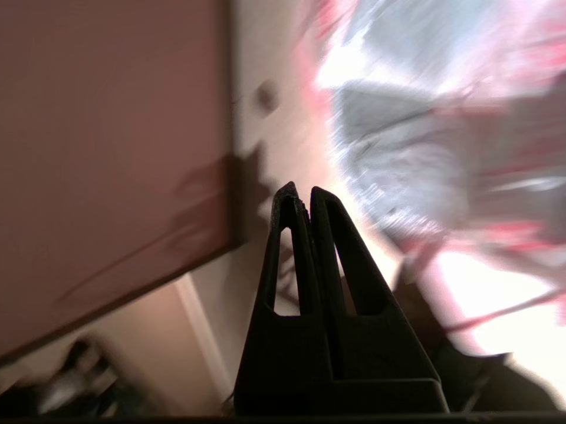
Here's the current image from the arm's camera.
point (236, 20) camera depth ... 0.76 meters
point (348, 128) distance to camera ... 0.34 meters
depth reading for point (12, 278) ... 0.60 meters
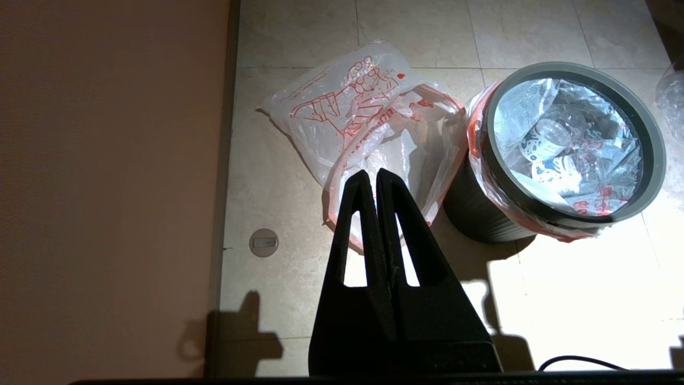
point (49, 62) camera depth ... 0.28 meters
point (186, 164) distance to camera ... 0.56 meters
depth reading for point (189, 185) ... 0.57 meters
